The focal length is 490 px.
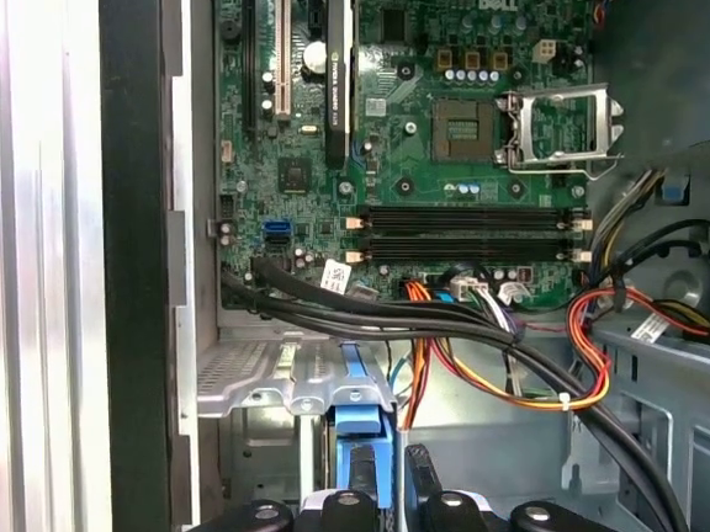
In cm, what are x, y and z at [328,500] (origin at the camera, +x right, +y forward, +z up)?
(-0.6, 10.8, -5.3)

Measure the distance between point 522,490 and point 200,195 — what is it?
0.30 m

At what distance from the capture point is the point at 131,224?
15.6 cm

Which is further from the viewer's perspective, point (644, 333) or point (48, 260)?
point (48, 260)

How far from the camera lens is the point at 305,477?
0.18 m

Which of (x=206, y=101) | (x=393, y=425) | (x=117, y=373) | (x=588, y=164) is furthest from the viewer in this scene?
(x=588, y=164)

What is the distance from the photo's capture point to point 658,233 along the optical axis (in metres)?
0.31

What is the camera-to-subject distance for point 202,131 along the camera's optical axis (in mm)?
273

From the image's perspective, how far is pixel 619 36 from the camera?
30.3cm

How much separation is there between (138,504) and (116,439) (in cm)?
2.3

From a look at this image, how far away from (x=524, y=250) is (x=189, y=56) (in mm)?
239

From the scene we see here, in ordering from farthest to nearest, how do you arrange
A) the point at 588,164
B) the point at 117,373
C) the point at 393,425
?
the point at 588,164 > the point at 393,425 > the point at 117,373

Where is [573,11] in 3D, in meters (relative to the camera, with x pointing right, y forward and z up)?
(0.146, 0.323, 0.170)

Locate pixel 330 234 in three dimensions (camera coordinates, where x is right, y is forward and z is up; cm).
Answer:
(-1.5, 31.5, 2.0)

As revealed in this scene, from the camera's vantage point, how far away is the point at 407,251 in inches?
12.38

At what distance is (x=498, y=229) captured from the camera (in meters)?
0.32

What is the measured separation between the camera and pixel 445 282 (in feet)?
0.97

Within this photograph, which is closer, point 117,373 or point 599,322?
point 117,373

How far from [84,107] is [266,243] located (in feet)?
0.50

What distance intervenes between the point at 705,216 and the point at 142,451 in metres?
0.38

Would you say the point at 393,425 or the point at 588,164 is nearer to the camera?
the point at 393,425

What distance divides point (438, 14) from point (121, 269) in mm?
264

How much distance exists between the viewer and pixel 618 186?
33.6cm
